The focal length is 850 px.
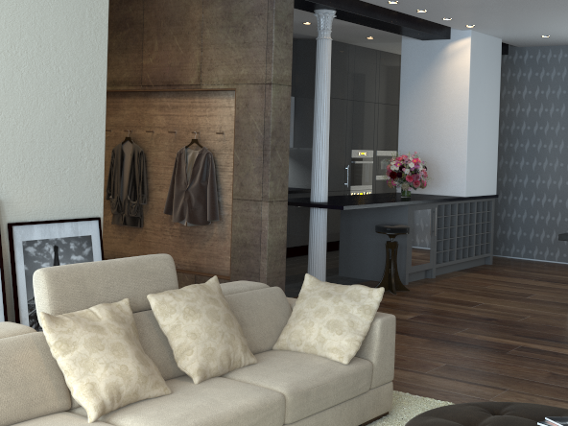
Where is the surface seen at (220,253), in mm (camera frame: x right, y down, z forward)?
(-574, 367, 7829)

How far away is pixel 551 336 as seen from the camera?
275 inches

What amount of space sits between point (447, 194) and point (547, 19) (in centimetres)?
251

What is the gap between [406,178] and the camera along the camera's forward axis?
31.9 feet

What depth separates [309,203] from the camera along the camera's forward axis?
334 inches

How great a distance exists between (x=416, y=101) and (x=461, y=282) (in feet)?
8.16

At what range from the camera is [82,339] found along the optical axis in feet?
12.0

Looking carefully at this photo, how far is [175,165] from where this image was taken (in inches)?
316

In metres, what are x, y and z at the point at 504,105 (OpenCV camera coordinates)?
(3.14, -1.54, 11.91)

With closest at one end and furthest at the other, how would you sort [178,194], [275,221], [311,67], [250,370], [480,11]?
[250,370] < [275,221] < [178,194] < [480,11] < [311,67]

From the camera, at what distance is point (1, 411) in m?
3.43

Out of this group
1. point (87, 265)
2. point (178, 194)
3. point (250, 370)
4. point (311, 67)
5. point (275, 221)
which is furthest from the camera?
point (311, 67)

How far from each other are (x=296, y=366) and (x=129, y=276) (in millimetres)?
968

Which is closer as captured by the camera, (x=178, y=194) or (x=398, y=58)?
(x=178, y=194)

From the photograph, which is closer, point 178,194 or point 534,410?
point 534,410

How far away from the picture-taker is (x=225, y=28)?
7529 millimetres

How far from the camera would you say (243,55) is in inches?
292

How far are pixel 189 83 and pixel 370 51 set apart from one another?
5385 mm

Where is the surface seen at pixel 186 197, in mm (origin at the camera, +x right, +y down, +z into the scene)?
(-883, -148, 7855)

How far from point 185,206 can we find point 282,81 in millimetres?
1487

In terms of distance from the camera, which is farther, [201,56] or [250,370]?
[201,56]

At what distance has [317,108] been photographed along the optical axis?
8631 millimetres

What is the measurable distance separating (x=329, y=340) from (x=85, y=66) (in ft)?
8.31
